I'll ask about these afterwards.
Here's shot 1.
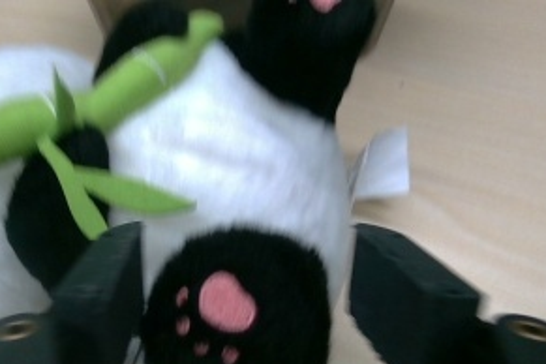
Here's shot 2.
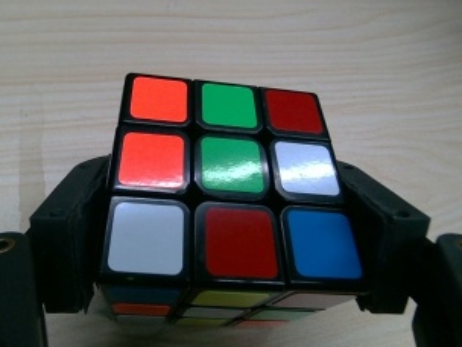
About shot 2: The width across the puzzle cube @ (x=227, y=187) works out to 55 mm.
